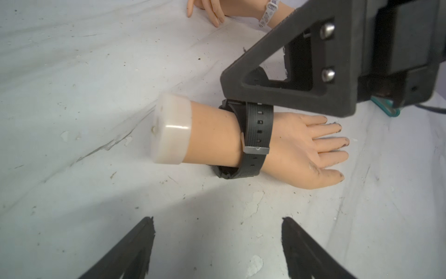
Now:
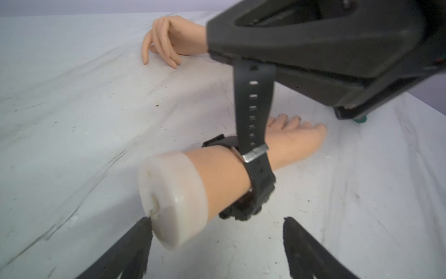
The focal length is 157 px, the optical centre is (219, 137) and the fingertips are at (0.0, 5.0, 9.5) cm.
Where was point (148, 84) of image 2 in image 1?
[190, 37]
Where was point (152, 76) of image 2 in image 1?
[194, 30]
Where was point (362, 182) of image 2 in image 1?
[384, 168]
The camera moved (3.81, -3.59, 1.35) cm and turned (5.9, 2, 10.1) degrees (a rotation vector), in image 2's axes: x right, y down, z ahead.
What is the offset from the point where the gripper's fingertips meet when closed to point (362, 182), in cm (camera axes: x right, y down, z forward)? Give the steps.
Match in image 1: (384, 168)
Lens distortion: small
With the camera's turn undone = (384, 168) rotated by (-5.9, -2, -10.1) degrees = (380, 155)
Shift in y = 155 - 182 = -27 px
Pixels from centre = 155 - 137 = 18 px
Depth = (focal length · move down - pixels from centre · move ahead) / shift = (157 · (-3.59) - 18 · 1.35) / (-27) = (-563.63 - 24.3) / (-27) = -587.93 / (-27) = 21.8 cm
Right of the camera ≈ 20.1 cm
Down from the camera ≈ 5.9 cm
Offset = (right, down, depth) - fingertips = (20.1, 5.9, 21.8) - (0.0, 5.0, 9.5) = (20.1, 0.9, 12.3) cm
Between the fingers? no
